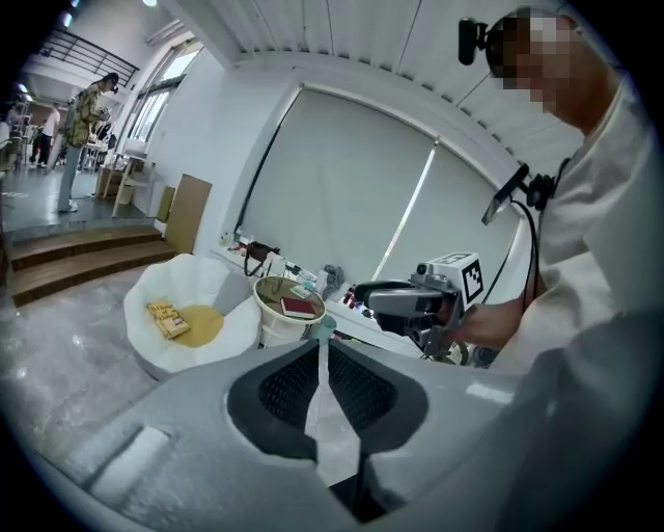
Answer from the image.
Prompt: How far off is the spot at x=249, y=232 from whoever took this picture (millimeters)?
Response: 1714 millimeters

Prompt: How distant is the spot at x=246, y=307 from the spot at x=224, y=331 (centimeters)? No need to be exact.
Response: 24 centimeters

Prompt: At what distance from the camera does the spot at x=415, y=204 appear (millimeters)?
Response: 1490 millimeters

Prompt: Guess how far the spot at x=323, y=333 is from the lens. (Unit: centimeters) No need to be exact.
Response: 133 centimeters

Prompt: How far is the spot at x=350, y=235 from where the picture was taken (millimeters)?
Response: 1618 millimeters

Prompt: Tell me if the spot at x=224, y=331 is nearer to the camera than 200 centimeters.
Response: yes

